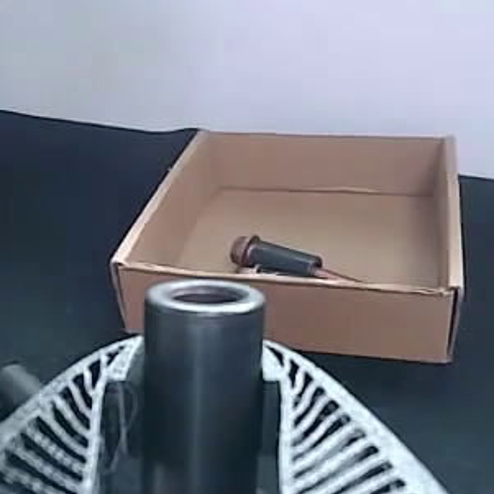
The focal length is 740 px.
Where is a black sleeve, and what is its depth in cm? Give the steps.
Location: (205, 404)
Edge pixels: (140, 405), (263, 407)
Apparent size = √((263 - 140)² + (407 - 405)²) = 123 px
Actual size ≈ 2.0 cm
Distance from the camera = focal length · actual size / apparent size = 740 · 2.0 / 123 = 12.0 cm
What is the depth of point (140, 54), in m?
0.553
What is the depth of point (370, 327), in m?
0.321
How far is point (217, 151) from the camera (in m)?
0.482
